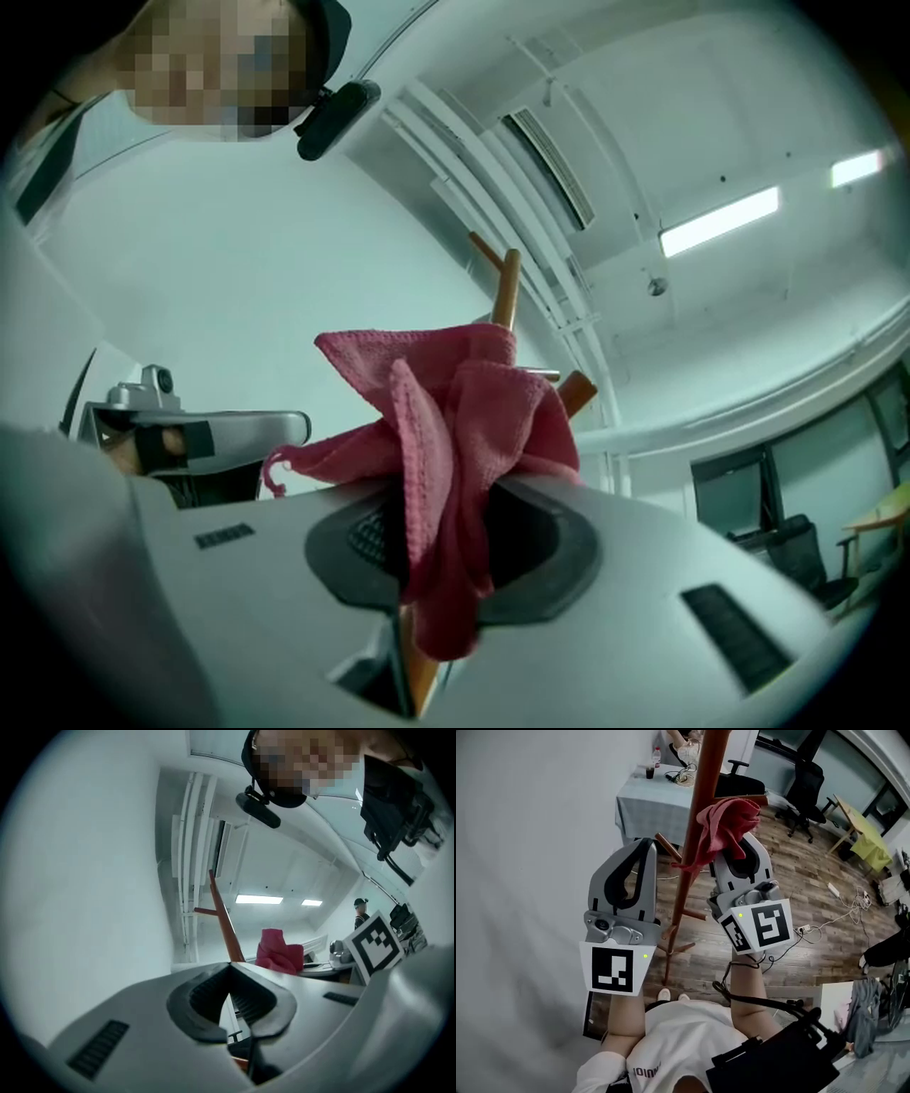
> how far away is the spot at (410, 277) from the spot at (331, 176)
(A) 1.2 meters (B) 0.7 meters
B
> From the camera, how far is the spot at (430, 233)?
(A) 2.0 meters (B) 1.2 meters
B
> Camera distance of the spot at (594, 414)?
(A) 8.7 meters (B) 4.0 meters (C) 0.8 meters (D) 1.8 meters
D
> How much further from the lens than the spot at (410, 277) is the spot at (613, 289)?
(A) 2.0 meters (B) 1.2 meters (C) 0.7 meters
C
